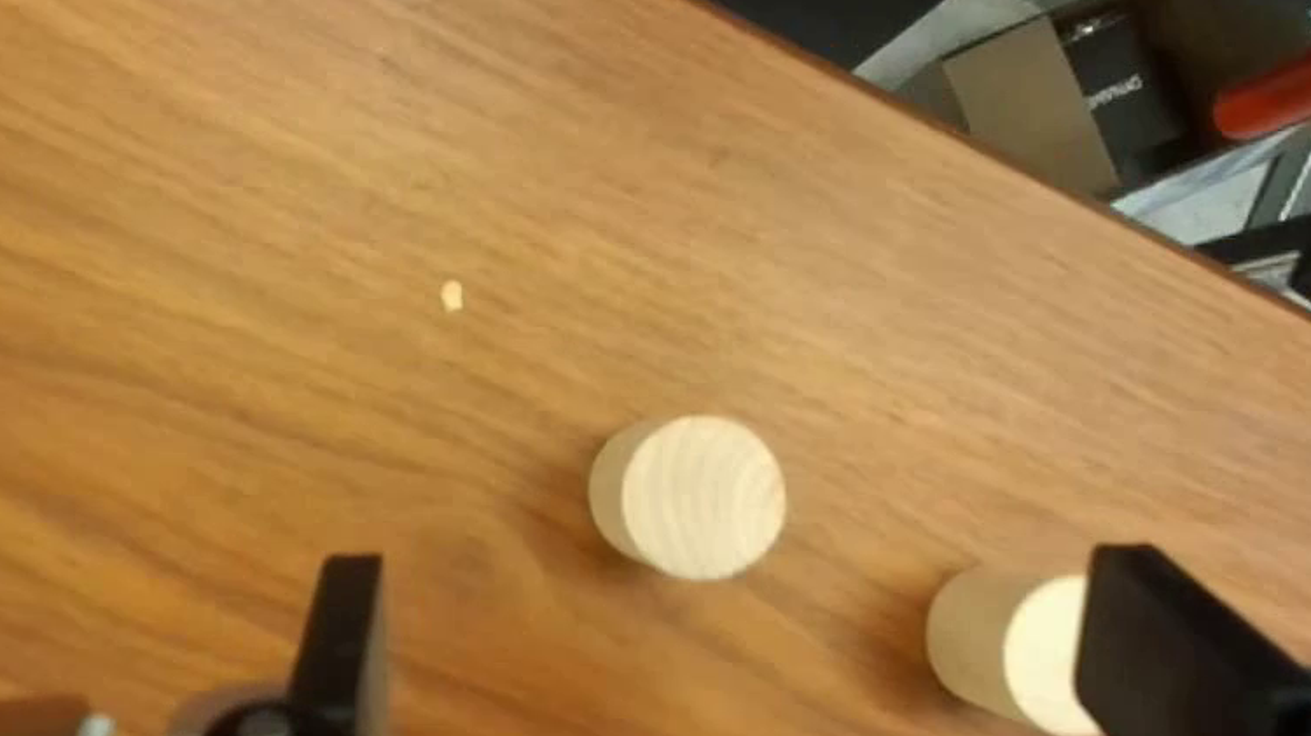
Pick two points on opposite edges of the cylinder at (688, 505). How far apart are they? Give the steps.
Actual size ~ 3.0 cm
Edges: (680, 417), (696, 580)
Apparent size = sqrt((696 - 680)**2 + (580 - 417)**2) = 164 px
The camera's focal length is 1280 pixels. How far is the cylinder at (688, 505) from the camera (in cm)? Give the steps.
Depth = focal length * actual size / apparent size = 1280 * 3.0 / 164 = 23.4 cm
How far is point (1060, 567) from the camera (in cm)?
27.0
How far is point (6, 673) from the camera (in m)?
0.24
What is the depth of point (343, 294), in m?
0.25
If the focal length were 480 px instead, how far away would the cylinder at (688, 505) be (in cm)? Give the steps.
Depth = focal length * actual size / apparent size = 480 * 3.0 / 164 = 8.8 cm
